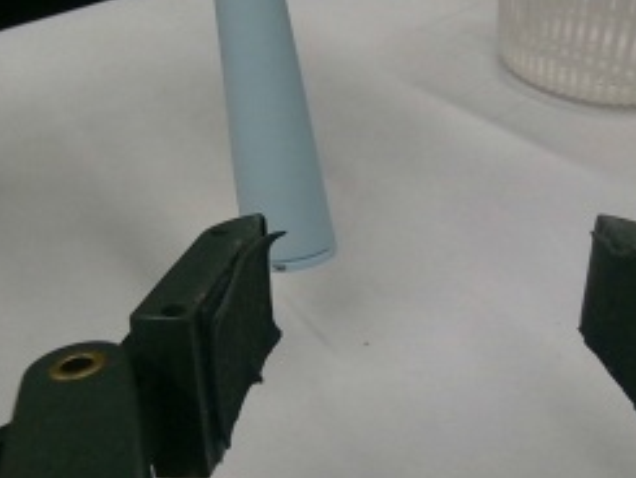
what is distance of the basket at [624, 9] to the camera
0.252 m or so.
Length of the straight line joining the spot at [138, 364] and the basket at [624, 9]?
I'd say 0.274 m.
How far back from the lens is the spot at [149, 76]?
The spot at [149, 76] sits about 0.393 m away.
